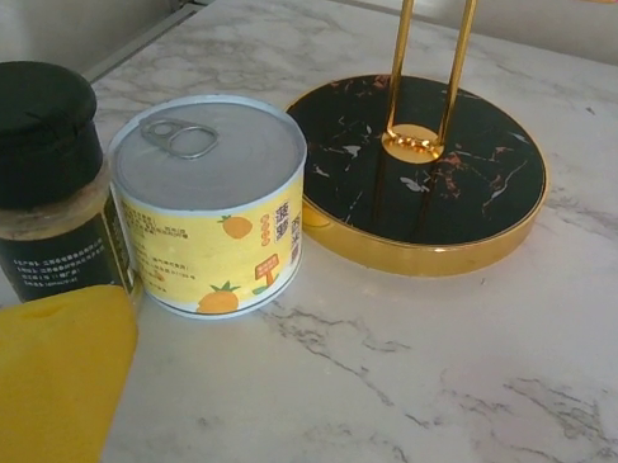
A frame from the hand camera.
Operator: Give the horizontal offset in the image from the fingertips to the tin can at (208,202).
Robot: Left by 6.3 cm.
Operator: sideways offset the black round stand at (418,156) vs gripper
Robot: Right by 1.8 cm.
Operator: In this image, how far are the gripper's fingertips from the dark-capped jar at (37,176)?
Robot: About 10.4 cm.
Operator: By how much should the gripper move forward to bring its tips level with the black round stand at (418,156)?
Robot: About 17.1 cm.
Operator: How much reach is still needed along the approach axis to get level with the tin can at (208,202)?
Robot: About 7.7 cm.
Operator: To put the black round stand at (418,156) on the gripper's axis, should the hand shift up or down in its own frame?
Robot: Down.
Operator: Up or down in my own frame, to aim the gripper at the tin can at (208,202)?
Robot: Down.
